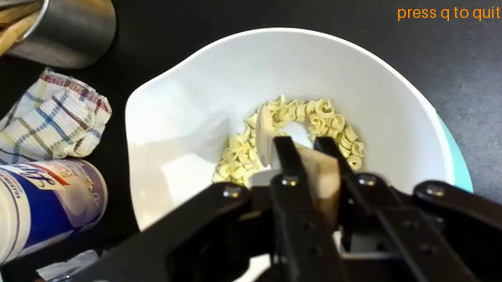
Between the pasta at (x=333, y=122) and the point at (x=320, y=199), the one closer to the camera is the point at (x=320, y=199).
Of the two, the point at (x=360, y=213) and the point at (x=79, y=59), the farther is the point at (x=79, y=59).
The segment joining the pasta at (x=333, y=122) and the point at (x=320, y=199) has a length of 30 centimetres.
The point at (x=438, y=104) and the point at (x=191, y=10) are 35 centimetres apart.
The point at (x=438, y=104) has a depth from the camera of 51 centimetres.
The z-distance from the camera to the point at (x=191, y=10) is 57 centimetres.
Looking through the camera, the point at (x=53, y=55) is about 51 centimetres away.
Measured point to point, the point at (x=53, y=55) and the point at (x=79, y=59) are 5 centimetres apart.
